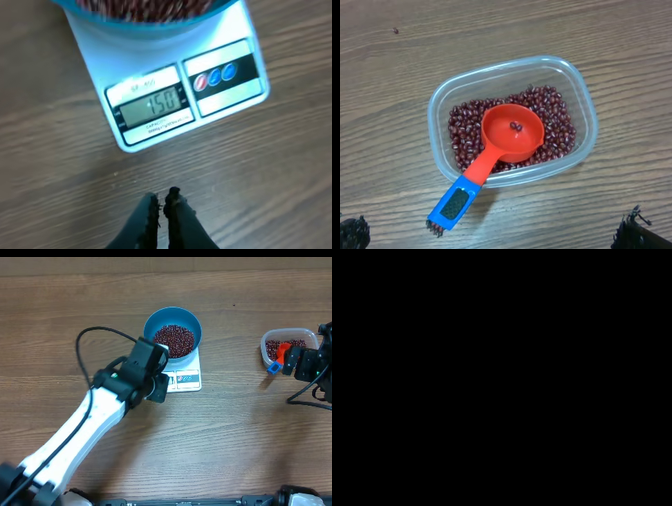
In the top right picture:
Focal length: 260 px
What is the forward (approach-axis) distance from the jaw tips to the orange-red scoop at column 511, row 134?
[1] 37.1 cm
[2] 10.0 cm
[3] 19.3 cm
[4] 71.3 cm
3
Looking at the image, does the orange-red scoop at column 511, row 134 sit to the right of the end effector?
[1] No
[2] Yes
2
